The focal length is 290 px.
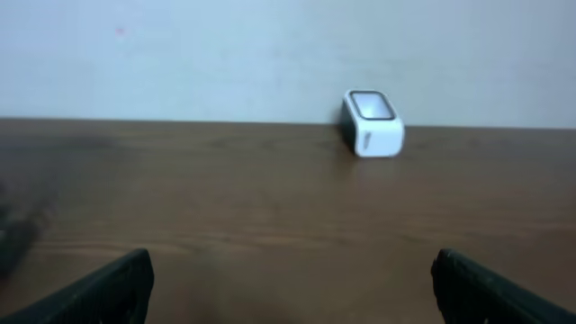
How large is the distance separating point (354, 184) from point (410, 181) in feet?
0.328

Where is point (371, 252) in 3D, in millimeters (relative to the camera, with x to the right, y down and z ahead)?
(93, 103, 335)

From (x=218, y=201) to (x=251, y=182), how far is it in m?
0.062

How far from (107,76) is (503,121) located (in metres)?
0.881

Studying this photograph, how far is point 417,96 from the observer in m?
0.645

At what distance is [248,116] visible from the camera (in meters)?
0.618

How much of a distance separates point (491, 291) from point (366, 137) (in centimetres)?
45.4

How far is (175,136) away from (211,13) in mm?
231

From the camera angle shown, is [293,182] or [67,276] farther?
[293,182]

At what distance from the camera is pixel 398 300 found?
0.932ft

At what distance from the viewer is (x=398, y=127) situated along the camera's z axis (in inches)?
20.23

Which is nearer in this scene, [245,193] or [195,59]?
[245,193]

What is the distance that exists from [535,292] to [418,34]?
1.571ft

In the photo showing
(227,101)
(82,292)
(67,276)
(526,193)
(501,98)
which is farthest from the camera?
(501,98)

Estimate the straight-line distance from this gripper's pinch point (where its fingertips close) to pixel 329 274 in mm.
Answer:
229

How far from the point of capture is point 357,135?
1.654 feet

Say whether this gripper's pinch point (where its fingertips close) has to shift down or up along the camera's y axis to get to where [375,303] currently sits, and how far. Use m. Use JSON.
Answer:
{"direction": "down", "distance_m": 0.102}

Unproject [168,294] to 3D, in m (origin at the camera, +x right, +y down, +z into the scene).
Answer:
(-0.113, 0.123, 0.270)

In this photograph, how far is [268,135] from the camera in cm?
57.6

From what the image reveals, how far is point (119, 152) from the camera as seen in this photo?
0.480 meters

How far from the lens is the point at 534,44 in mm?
618

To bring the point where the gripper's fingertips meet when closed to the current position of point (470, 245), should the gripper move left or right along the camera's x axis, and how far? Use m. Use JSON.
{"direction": "right", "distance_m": 0.222}

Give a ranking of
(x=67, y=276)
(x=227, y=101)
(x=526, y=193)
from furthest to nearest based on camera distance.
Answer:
(x=227, y=101)
(x=526, y=193)
(x=67, y=276)

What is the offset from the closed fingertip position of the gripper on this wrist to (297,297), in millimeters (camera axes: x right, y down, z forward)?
(7, 95, 183)

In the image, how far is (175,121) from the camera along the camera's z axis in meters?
0.602

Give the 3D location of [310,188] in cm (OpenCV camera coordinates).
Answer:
(3.0, 3.8, 43.3)

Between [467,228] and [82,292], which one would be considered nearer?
[82,292]
